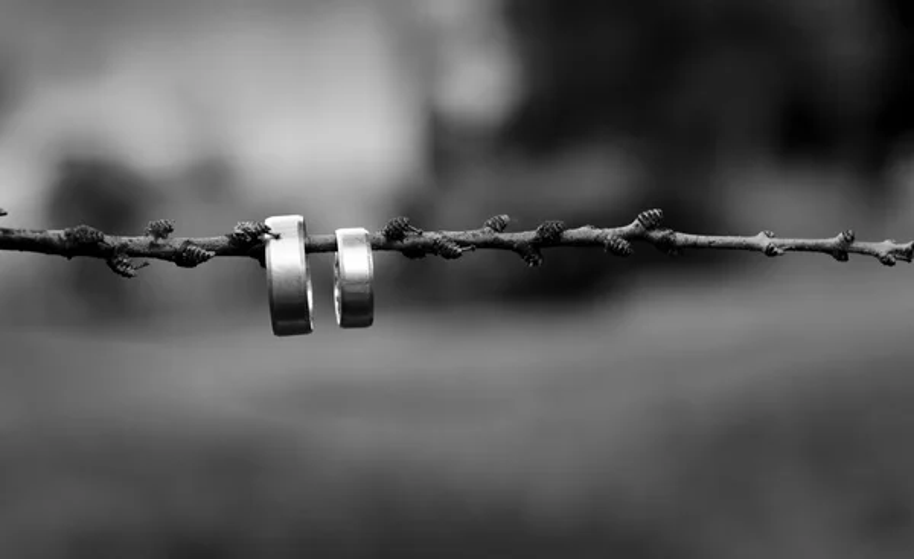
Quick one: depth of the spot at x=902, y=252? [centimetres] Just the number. 26
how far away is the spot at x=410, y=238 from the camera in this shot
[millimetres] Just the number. 249
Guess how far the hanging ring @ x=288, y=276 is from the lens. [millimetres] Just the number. 248
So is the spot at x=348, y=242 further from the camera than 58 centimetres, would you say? nope
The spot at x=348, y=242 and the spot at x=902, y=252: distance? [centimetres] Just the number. 11
